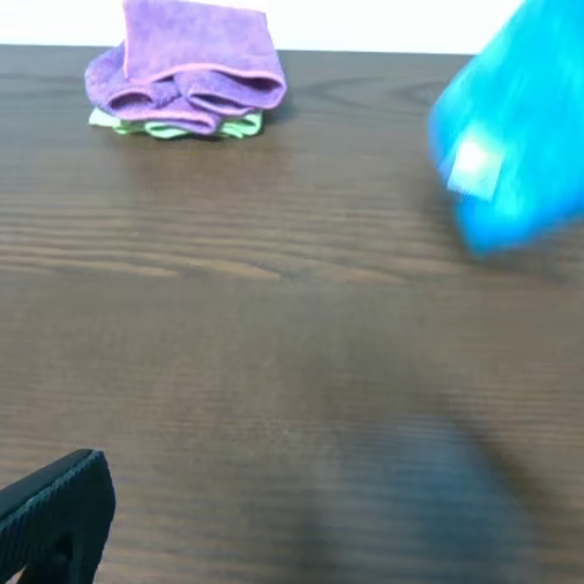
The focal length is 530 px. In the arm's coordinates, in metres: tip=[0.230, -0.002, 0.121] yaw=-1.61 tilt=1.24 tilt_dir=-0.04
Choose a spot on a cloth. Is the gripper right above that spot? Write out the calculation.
Cloth: pixel (192, 73)
Going straight down, the gripper lands: below the picture
Offset right in the picture ≈ -0.118 m
Offset up in the picture ≈ 0.350 m
Picture right, in the arm's axes = (cos(yaw), sin(yaw)) = (cos(-1.61), sin(-1.61)) = (-0.039, -0.999)
Picture up, in the arm's axes = (-sin(yaw), cos(yaw)) = (0.999, -0.039)
Move = offset right × picture right + offset up × picture up = -0.118 × (-0.039, -0.999) + 0.350 × (0.999, -0.039) = (0.354, 0.104) m
New position = tip + move = (0.230, -0.002) + (0.354, 0.104) = (0.584, 0.102) m
Distance to move = √(0.354² + 0.104²) = 0.369 m
Lined up (within 0.02 m)? 0.369 ≥ 0.02, so no
